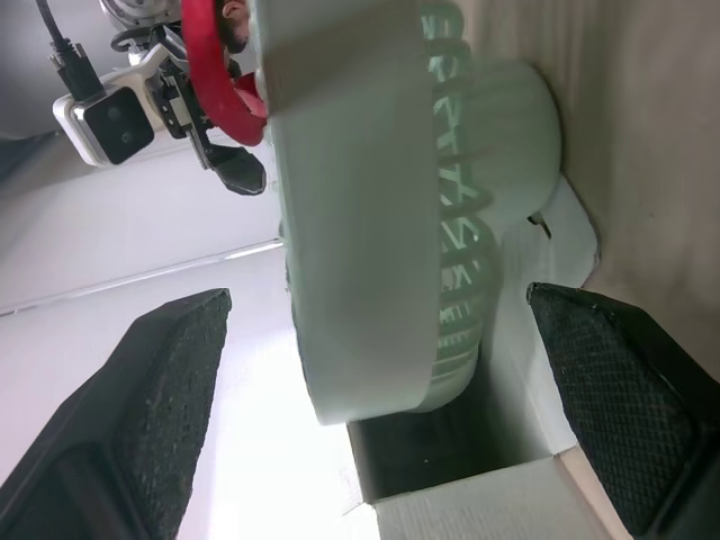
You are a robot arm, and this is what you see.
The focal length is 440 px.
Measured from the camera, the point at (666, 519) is 0.064 m away.
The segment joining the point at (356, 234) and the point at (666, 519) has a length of 0.067 m.
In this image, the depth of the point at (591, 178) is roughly 0.140 m.
